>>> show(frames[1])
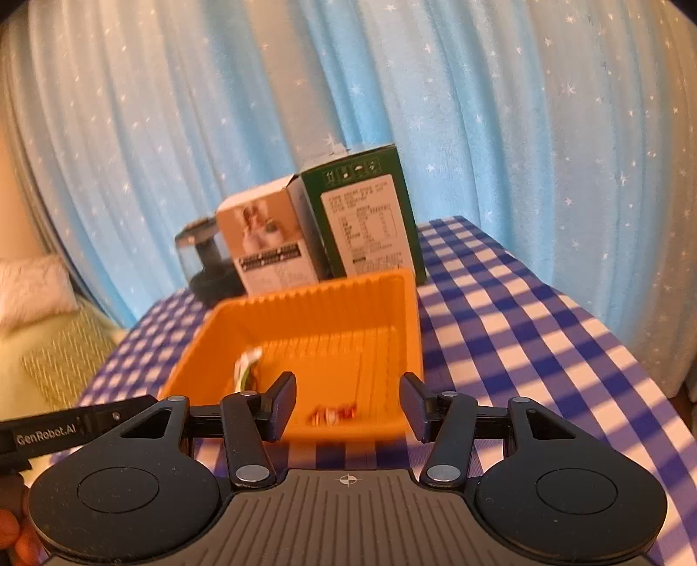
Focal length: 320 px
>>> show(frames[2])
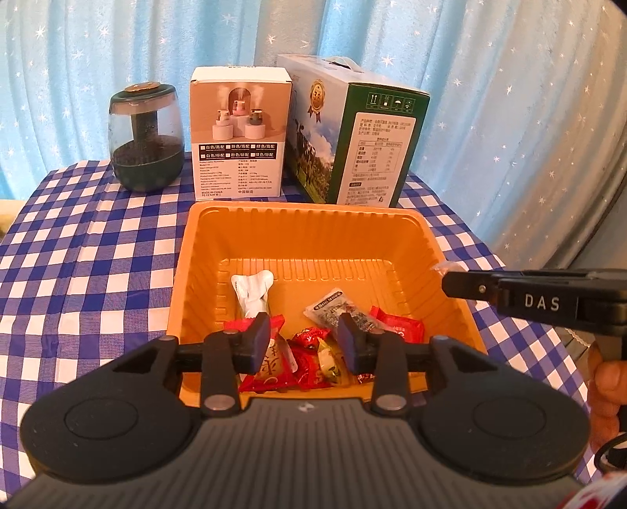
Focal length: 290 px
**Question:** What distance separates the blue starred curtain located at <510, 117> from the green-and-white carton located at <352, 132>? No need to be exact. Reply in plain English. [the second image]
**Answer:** It's about 62 cm.

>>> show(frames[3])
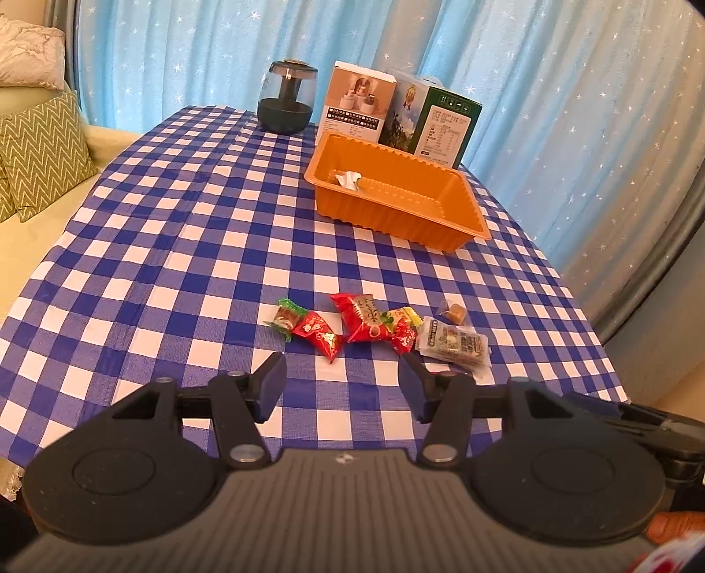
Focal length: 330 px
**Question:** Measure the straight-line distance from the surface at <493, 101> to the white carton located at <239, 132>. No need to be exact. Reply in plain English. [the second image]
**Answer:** Approximately 67 cm.

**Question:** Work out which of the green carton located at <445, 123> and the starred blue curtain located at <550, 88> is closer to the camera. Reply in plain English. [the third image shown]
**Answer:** The green carton.

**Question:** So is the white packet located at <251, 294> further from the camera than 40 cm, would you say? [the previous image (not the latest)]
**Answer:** no

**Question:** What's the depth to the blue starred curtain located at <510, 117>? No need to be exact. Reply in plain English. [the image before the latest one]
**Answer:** 60 cm.

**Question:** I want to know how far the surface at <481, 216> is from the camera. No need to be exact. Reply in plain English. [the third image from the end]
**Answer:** The camera is 73 cm from the surface at <481, 216>.

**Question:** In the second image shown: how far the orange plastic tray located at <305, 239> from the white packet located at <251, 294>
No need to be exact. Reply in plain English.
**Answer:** That's roughly 10 cm.

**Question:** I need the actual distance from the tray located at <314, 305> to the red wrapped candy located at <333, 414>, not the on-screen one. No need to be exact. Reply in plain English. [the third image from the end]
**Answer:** It's about 15 cm.

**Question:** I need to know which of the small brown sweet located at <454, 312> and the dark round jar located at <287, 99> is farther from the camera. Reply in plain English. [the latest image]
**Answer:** Farther: the dark round jar

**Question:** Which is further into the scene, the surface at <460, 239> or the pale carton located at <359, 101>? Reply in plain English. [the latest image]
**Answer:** The pale carton located at <359, 101>, it's more distant.

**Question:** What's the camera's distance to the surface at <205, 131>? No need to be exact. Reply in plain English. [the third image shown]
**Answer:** Its depth is about 60 cm.

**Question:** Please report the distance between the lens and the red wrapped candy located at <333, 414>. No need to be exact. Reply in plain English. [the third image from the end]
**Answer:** Somewhere near 31 cm.

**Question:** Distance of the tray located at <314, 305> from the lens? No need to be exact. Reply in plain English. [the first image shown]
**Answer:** The camera is 41 cm from the tray located at <314, 305>.

